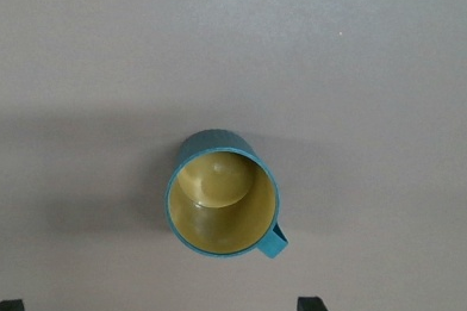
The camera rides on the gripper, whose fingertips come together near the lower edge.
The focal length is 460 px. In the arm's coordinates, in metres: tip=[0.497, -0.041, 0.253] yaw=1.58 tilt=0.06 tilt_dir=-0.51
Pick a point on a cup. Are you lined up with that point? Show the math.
Cup: at (222, 193)
Where the gripper would land: (185, 157)
Error right in the picture ≈ 0.033 m
Error up in the picture ≈ -0.032 m
Picture right, in the arm's axes = (cos(yaw), sin(yaw)) = (cos(1.58), sin(1.58)) = (-0.009, 1.000)
Picture up, in the arm's axes = (-sin(yaw), cos(yaw)) = (-1.000, -0.009)
Move = error right × picture right + error up × picture up = 0.033 × (-0.009, 1.000) + (-0.032) × (-1.000, -0.009) = (0.032, 0.033) m
Target = tip + move = (0.497, -0.041) + (0.032, 0.033) = (0.529, -0.008) m
Length of the move = √(0.032² + 0.033²) = 0.046 m
Lined up (within 0.02 m)? 0.046 ≥ 0.02, so no
